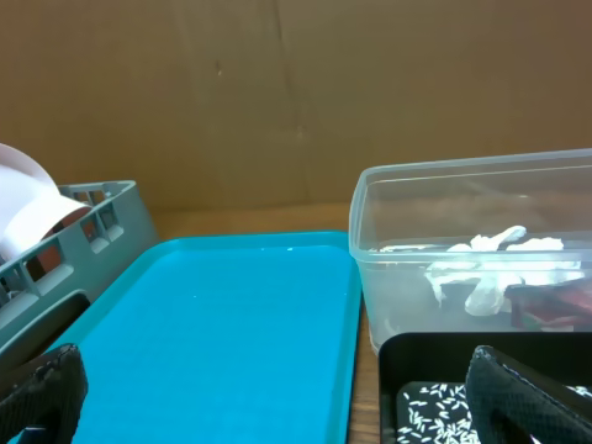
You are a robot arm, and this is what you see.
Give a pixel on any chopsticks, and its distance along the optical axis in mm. No chopsticks in view, so I can't say.
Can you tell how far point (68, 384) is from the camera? Somewhere near 86 millimetres.
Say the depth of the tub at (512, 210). Looks like 440 millimetres.
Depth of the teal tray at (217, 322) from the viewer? Roughly 411 millimetres.
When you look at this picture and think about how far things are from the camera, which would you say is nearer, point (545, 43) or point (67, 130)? Pretty sure it's point (545, 43).
